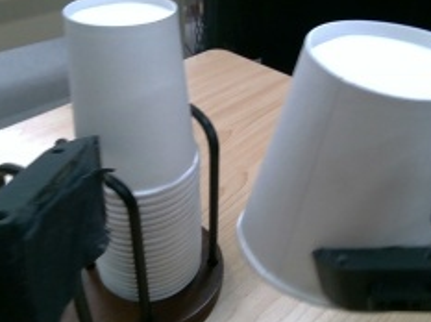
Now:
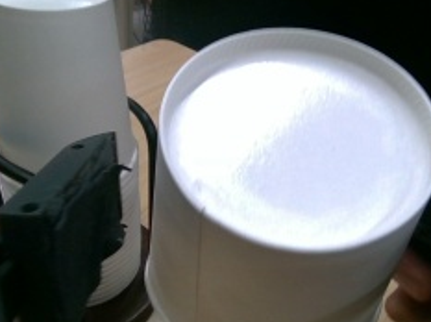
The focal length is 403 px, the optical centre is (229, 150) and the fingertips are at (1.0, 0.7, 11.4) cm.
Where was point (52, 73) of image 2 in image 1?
[125, 82]
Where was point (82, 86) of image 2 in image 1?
[151, 93]
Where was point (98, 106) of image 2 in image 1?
[164, 112]
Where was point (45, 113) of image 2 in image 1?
[118, 119]
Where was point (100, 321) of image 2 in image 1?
[165, 313]
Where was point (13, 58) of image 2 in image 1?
[92, 69]
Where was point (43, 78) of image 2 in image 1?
[117, 87]
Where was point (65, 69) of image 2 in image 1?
[137, 78]
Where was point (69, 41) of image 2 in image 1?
[140, 52]
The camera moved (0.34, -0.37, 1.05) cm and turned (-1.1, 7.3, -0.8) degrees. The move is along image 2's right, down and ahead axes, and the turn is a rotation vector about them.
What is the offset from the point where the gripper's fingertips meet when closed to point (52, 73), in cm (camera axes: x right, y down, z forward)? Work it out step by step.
Same point in image 1: (125, 82)
Lens distortion: small
Without the rotation = (125, 82) rotated by (1.1, -7.3, 0.8) degrees = (69, 69)
Shift in x = 69 - 52 = 17 px
Pixels from centre = 69 - 229 = -160 px
Depth = (focal length × move right - pixels from centre × move ahead) / shift = (403 × 0.34 - (-160) × 1.05) / 17 = (137.02 - (-168)) / 17 = 305.02 / 17 = 17.9 cm
Right of the camera = (x - centre x) × depth / focal length = (52 - 229) × 17.9 / 403 = -7.9 cm
Down from the camera = (y - centre y) × depth / focal length = (73 - 150) × 17.9 / 403 = -3.4 cm
Offset = (right, down, depth) - fingertips = (-7.9, -3.4, 17.9) - (1.0, 0.7, 11.4) = (-8.9, -4.1, 6.5) cm
Between the fingers? no
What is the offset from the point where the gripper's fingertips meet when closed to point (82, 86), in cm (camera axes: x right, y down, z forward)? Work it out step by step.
Same point in image 1: (151, 93)
Lens distortion: small
Without the rotation = (151, 93) rotated by (1.1, -7.3, 0.8) degrees = (97, 82)
Shift in x = 97 - 82 = 15 px
Pixels from centre = 97 - 229 = -132 px
Depth = (focal length × move right - pixels from centre × move ahead) / shift = (403 × 0.34 - (-132) × 1.05) / 15 = (137.02 - (-138.6)) / 15 = 275.62 / 15 = 18.4 cm
Right of the camera = (x - centre x) × depth / focal length = (82 - 229) × 18.4 / 403 = -6.7 cm
Down from the camera = (y - centre y) × depth / focal length = (86 - 150) × 18.4 / 403 = -2.9 cm
Offset = (right, down, depth) - fingertips = (-6.7, -2.9, 18.4) - (1.0, 0.7, 11.4) = (-7.7, -3.6, 7.0) cm
Between the fingers? no
